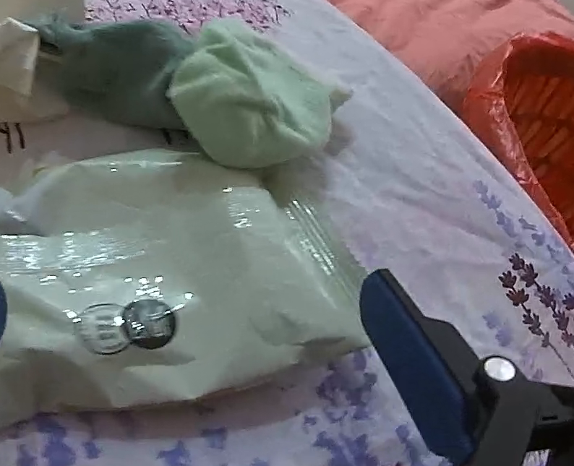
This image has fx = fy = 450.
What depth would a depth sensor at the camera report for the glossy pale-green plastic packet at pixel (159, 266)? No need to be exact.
From the viewpoint of this photo, the glossy pale-green plastic packet at pixel (159, 266) is 14cm away.

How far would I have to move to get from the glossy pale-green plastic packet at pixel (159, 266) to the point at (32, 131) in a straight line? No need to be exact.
The estimated distance from the point at (32, 131) to the glossy pale-green plastic packet at pixel (159, 266) is 11cm.

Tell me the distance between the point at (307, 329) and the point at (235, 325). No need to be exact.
Going straight from the point at (307, 329) to the point at (235, 325) covers 2cm.

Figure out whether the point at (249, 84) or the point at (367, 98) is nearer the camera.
Of the point at (367, 98) and the point at (249, 84), the one in front from the camera's view is the point at (249, 84).

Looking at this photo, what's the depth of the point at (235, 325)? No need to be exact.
From the lens, the point at (235, 325) is about 13cm away.

